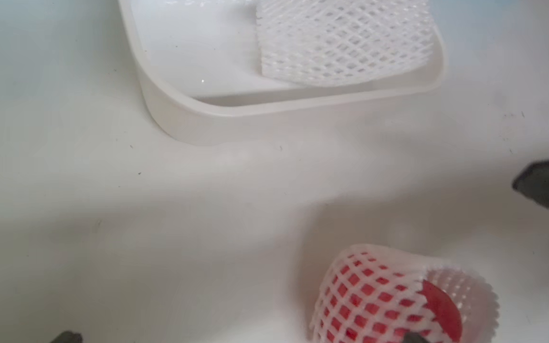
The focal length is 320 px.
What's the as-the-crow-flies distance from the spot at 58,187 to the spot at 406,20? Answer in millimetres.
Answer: ~266 mm
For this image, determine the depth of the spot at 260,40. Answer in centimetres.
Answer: ~25.3 cm
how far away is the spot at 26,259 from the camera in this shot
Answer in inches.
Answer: ~6.3 in
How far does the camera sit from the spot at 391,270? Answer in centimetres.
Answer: ~18.3 cm
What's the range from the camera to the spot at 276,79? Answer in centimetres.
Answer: ~26.6 cm
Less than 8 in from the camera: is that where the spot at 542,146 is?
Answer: No
